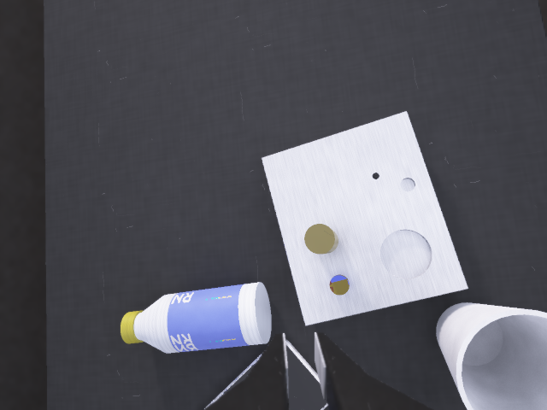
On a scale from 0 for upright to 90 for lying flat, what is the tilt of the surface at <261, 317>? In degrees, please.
0
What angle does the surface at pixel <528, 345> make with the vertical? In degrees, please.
6
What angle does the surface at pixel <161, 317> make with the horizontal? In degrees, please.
20
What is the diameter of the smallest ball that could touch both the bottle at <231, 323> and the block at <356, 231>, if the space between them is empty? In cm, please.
3
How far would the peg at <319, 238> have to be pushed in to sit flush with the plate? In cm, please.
6
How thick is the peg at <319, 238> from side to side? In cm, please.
2
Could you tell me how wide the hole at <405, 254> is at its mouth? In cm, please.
4
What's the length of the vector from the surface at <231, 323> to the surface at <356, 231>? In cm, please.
13
